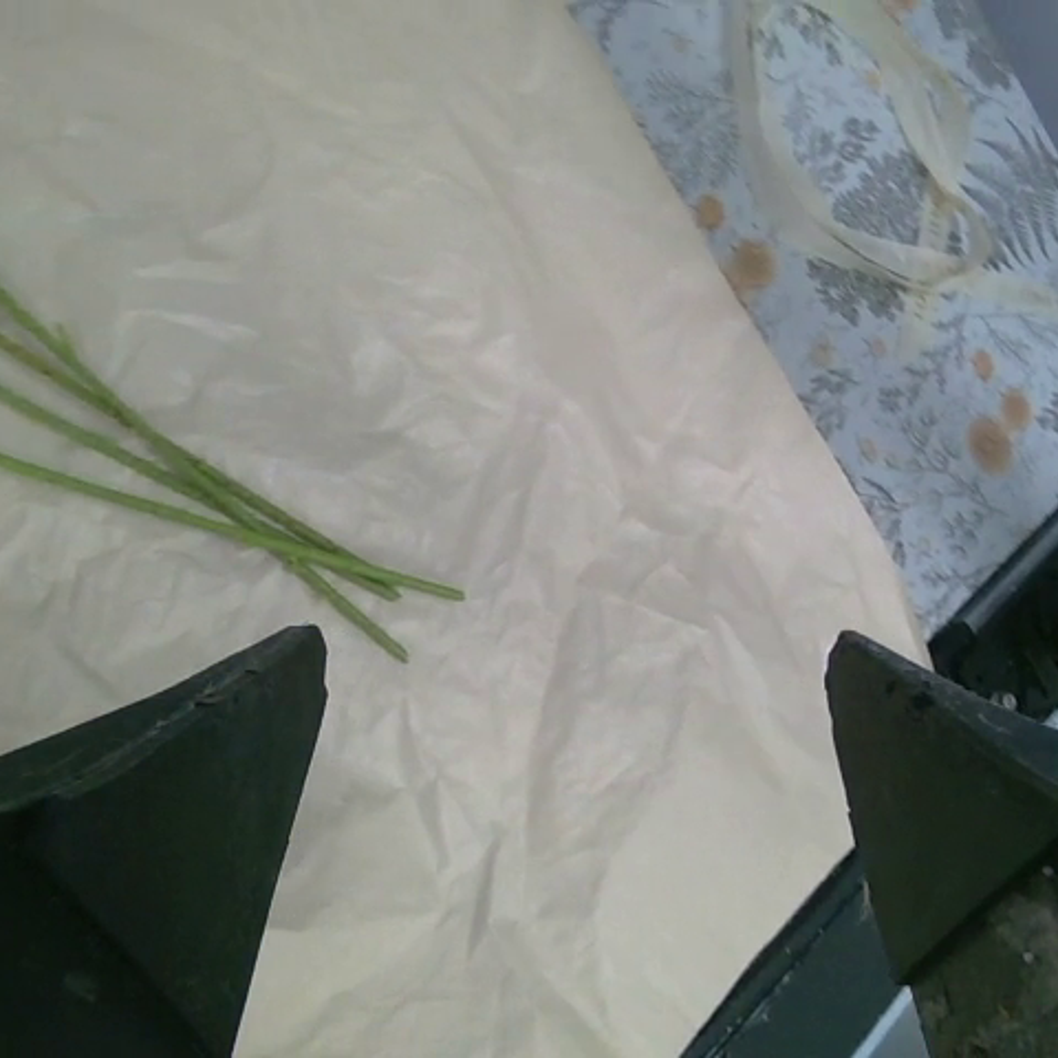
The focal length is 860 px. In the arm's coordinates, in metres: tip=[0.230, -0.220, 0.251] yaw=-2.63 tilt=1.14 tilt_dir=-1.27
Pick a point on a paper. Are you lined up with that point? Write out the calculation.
Paper: at (380, 247)
Spot straight below the gripper: (338, 697)
Gap right in the image ≈ 0.003 m
Gap up in the image ≈ 0.205 m
Image right, in the arm's axes = (cos(yaw), sin(yaw)) = (cos(-2.63), sin(-2.63)) = (-0.872, -0.490)
Image up, in the arm's axes = (-sin(yaw), cos(yaw)) = (0.490, -0.872)
Move = gap right * image right + gap up * image up = 0.003 * (-0.872, -0.490) + 0.205 * (0.490, -0.872) = (0.098, -0.180) m
New position = tip + move = (0.230, -0.220) + (0.098, -0.180) = (0.328, -0.400) m
Length of the move = sqrt(0.098^2 + (-0.180)^2) = 0.205 m
Lined up (within 0.02 m)? 0.205 >= 0.02, so no
